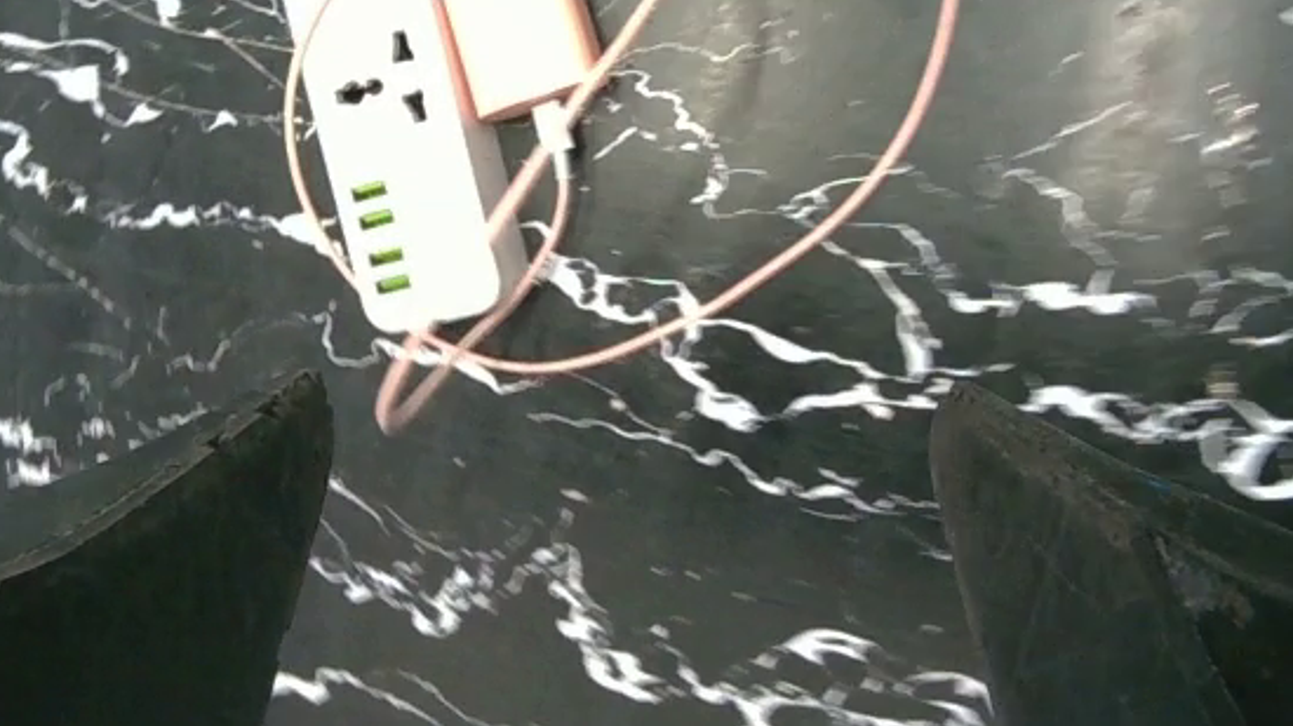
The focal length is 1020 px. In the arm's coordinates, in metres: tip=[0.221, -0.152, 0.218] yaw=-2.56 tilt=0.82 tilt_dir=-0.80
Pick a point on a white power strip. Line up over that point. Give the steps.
White power strip: pixel (410, 151)
Where the gripper would land: (753, 289)
Error right in the picture ≈ -0.106 m
Error up in the picture ≈ 0.045 m
Picture right, in the arm's axes = (cos(yaw), sin(yaw)) = (cos(-2.56), sin(-2.56)) = (-0.836, -0.549)
Picture up, in the arm's axes = (-sin(yaw), cos(yaw)) = (0.549, -0.836)
Move = error right · picture right + error up · picture up = -0.106 · (-0.836, -0.549) + 0.045 · (0.549, -0.836) = (0.113, 0.021) m
New position = tip + move = (0.221, -0.152) + (0.113, 0.021) = (0.334, -0.131) m
Distance to move = √(0.113² + 0.021²) = 0.115 m
Already lined up (within 0.02 m)? 0.115 ≥ 0.02, so no
